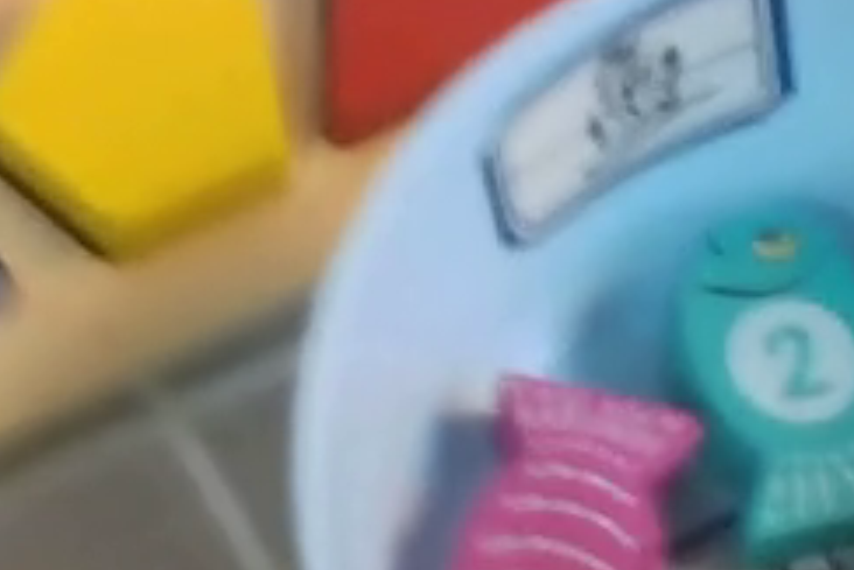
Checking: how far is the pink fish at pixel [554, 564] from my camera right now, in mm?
Approximately 226 millimetres.
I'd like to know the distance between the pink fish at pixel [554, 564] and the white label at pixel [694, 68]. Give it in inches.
Approximately 2.2 inches.
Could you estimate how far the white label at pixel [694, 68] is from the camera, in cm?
Approximately 23.2 centimetres.
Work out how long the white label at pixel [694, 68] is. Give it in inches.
Approximately 1.4 inches.
